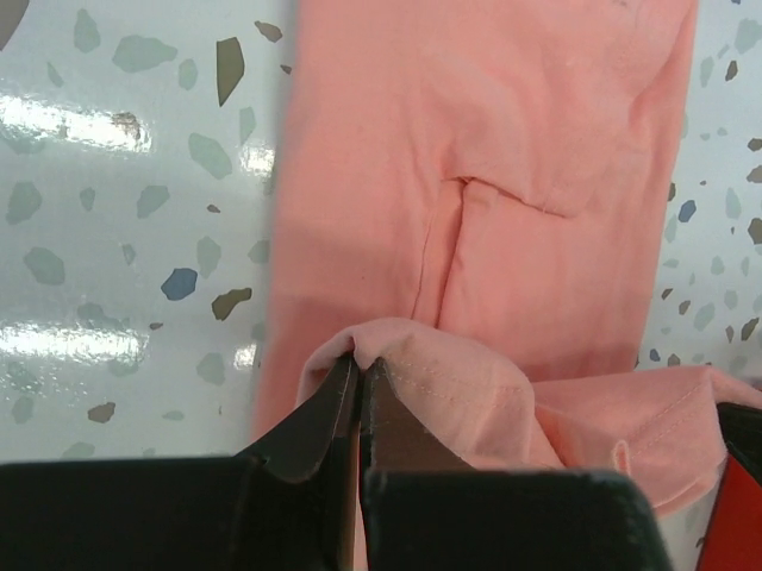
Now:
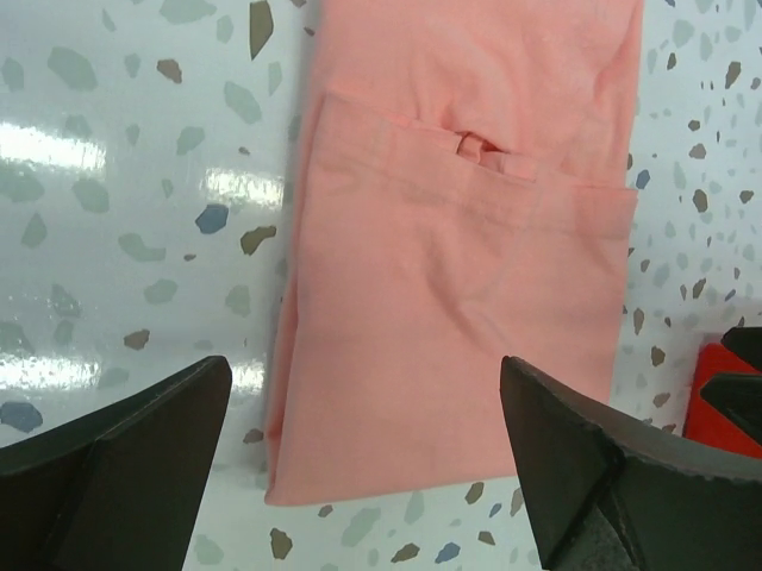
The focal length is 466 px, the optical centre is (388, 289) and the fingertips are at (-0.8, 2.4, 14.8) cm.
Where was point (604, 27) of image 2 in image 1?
[645, 41]
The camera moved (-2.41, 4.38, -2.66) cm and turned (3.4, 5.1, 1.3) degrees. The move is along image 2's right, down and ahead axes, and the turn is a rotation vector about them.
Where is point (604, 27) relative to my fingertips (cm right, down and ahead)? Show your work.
Same point in image 1: (645, 41)
Lens distortion: small
Without the rotation = (645, 41) rotated by (-3.4, -5.1, -1.3) degrees = (582, 80)
Disparity in y = 80 - 27 = 53 px
Pixels from centre = 80 - 289 = -209 px
Depth = (focal length * move down - pixels from centre * move ahead) / disparity = (466 * 4.38 - (-209) * (-2.66)) / 53 = (2041.08 - 555.94) / 53 = 1485.14 / 53 = 28.0 cm
Right of the camera ~ 13.1 cm
Down from the camera ~ -16.0 cm
Offset = (right, down, depth) - fingertips = (13.1, -16.0, 28.0) - (-0.8, 2.4, 14.8) = (13.9, -18.4, 13.2) cm
Between the fingers? no
